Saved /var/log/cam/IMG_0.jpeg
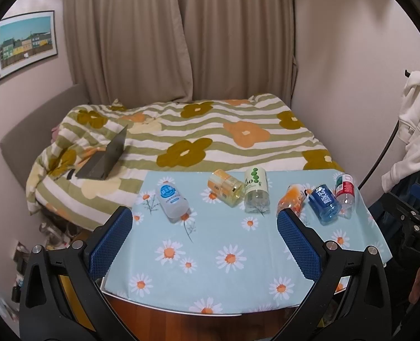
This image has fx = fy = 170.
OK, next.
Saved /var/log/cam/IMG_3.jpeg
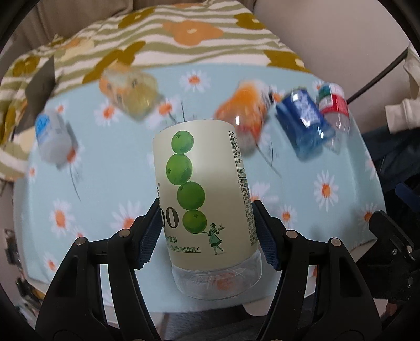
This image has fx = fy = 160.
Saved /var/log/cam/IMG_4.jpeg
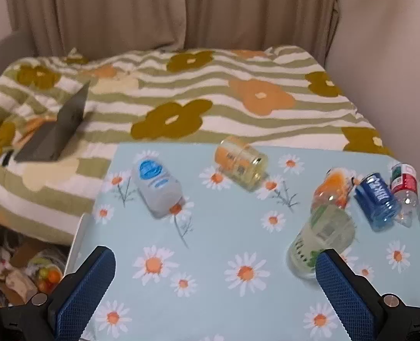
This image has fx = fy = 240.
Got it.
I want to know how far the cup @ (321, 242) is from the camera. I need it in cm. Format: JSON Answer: {"value_cm": 23.6}
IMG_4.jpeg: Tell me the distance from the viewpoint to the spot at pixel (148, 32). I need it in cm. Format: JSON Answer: {"value_cm": 128.7}
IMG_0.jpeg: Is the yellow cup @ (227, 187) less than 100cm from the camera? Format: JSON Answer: {"value": true}
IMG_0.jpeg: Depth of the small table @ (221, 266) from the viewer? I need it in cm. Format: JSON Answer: {"value_cm": 32.0}
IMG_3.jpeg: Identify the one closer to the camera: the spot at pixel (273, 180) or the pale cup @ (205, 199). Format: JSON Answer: {"value": "pale cup @ (205, 199)"}
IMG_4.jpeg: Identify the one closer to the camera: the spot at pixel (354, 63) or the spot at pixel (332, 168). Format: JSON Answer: {"value": "spot at pixel (332, 168)"}
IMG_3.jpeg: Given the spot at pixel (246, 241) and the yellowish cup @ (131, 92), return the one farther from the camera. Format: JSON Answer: {"value": "yellowish cup @ (131, 92)"}
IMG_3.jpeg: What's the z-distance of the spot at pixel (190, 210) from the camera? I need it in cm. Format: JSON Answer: {"value_cm": 7.8}
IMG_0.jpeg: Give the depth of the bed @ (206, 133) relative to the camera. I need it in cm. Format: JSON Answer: {"value_cm": 98.8}
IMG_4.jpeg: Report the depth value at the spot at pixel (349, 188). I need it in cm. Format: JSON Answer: {"value_cm": 36.1}
